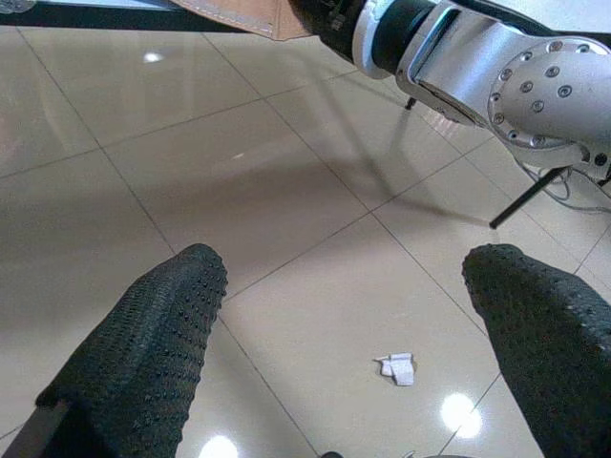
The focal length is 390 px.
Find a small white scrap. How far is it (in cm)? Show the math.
Location: (397, 366)
Endpoints: (381, 369), (412, 369)
Size in pixels = 412 - 381 = 31 px
True size ~ 6.8 cm
Depth = focal length * true size / size in pixels = 390 * 6.8 / 31 = 85.5 cm
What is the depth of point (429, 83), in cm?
21.5
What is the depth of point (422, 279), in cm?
96.8
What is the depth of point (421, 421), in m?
0.797
